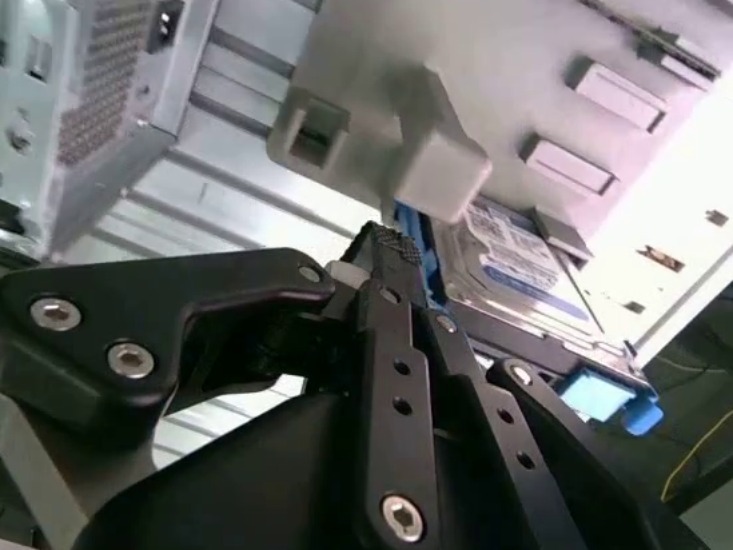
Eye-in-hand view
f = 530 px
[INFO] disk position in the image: column 512, row 270
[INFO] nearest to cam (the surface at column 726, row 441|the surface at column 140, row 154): the surface at column 140, row 154
